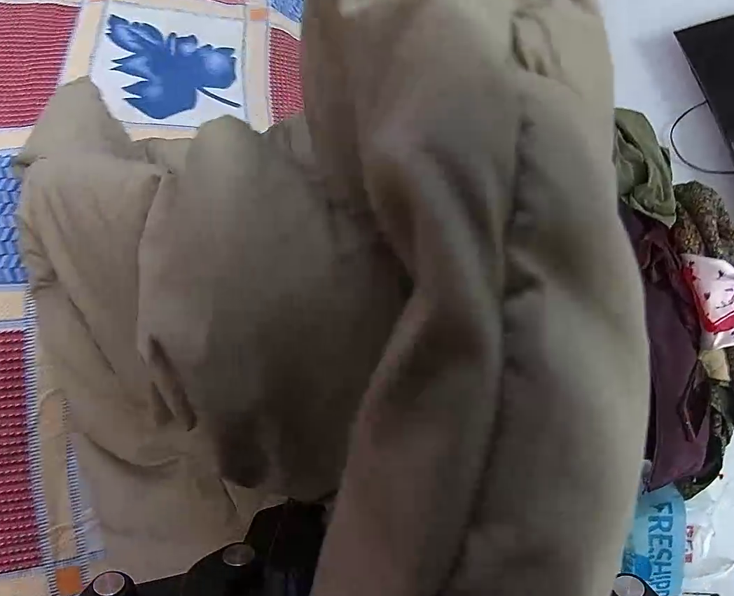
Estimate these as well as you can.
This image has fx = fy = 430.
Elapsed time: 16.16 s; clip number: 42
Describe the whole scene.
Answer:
A large piece of beige-brown cloth fills the middle of the view, partly bunched up over a patterned sheet with red, blue and cream sections and a blue leaf design. On the right is a pile of clothes and fabrics in green, maroon and other colours, with plastic bags below it. Part of a black object with a cable shows at the upper right, and dark gripper parts show along the bottom edge.
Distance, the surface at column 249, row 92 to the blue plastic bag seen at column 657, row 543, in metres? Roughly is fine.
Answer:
1.03 metres
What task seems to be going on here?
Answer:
Handling or folding a garment
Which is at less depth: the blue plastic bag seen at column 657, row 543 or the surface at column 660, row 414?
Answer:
the surface at column 660, row 414
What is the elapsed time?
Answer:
The elapsed time is 16.16 s.
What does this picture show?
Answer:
It shows a close view of a crumpled beige-brown cloth over a colourful patterned sheet, with a heap of fabrics off to the right.
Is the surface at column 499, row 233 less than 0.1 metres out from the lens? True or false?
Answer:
true
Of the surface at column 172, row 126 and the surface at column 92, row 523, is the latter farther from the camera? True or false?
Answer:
false
